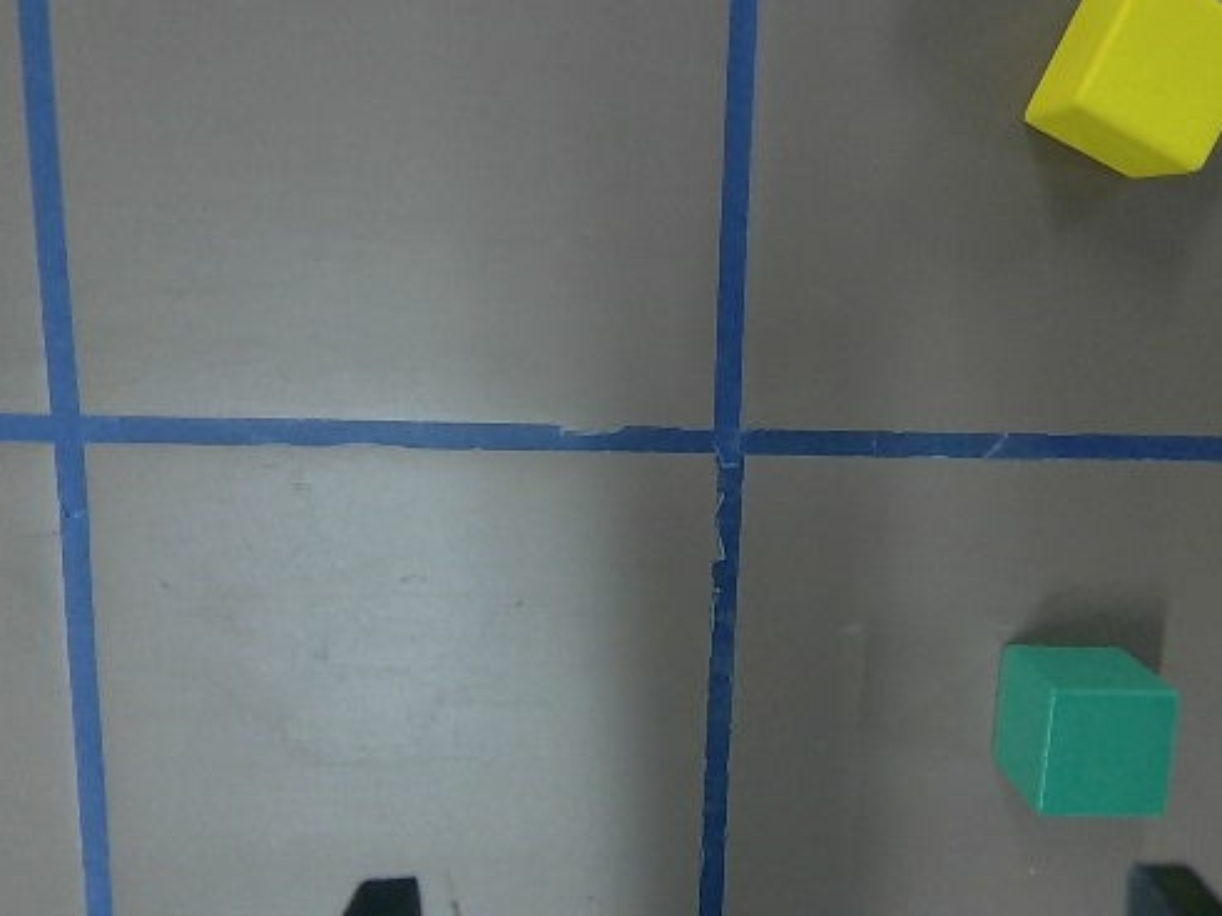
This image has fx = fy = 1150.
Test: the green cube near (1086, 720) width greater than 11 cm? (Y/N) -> N
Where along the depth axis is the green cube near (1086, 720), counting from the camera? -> Approximately 416 mm
